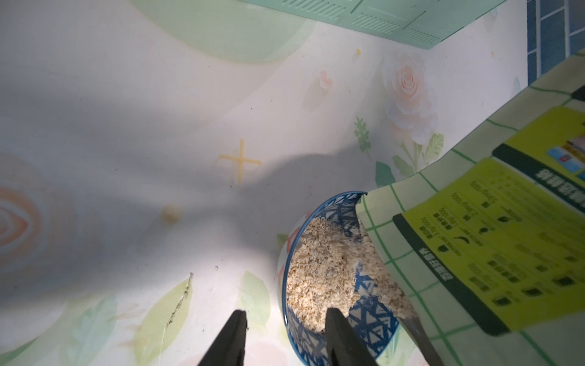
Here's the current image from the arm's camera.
How much up or down, in gripper terms, separates the jaws' aim from the bowl at (x=372, y=321)?
1) up 8.1cm
2) down 8.1cm
2
Need the left-right offset of the bowl at (x=372, y=321) wrt the fingertips.
1) right 7.4cm
2) left 7.4cm
1
If the end effector travels 3cm straight along where it's pointed, does it stop short of the bowl at (x=372, y=321)?
1) No
2) Yes
2
